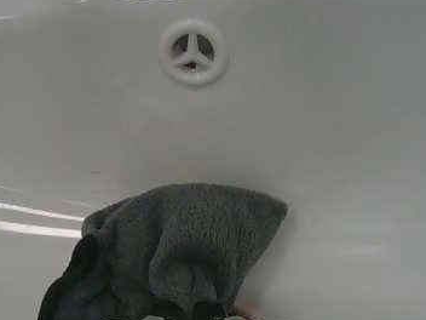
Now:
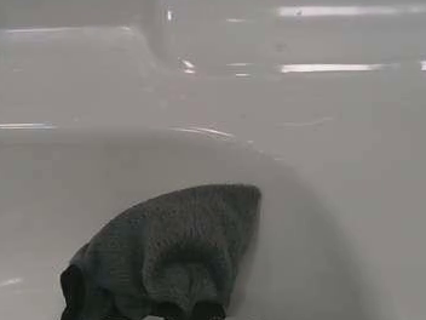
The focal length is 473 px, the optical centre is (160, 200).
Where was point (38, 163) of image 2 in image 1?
out of view
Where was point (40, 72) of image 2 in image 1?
out of view
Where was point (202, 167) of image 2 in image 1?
out of view
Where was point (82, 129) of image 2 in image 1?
out of view
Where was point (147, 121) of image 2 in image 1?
out of view
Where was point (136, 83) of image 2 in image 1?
out of view
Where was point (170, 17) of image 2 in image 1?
out of view
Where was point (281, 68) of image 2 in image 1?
out of view
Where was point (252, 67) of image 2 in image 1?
out of view
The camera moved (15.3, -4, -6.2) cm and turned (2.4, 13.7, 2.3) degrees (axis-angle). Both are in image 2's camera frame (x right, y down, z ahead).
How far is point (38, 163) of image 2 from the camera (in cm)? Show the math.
In image 1: out of view, so can't triangulate
Estimated depth ≈ 25.7 cm
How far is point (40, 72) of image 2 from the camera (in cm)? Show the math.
In image 1: out of view, so can't triangulate
Estimated depth ≈ 27.9 cm
